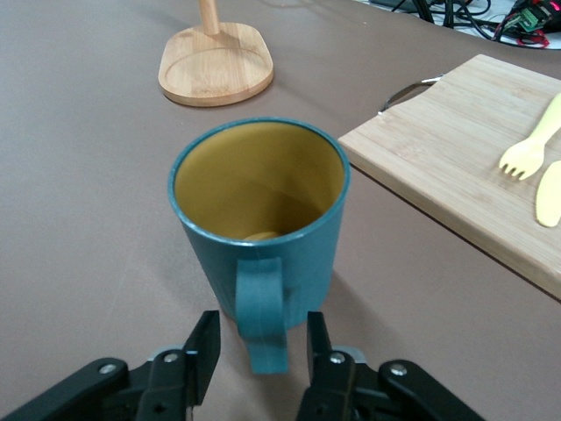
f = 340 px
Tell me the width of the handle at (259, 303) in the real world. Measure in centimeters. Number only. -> 1.8
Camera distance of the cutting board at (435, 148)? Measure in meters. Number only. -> 0.283
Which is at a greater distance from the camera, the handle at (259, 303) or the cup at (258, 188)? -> cup
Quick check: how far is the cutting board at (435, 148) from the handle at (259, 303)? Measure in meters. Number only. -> 0.225
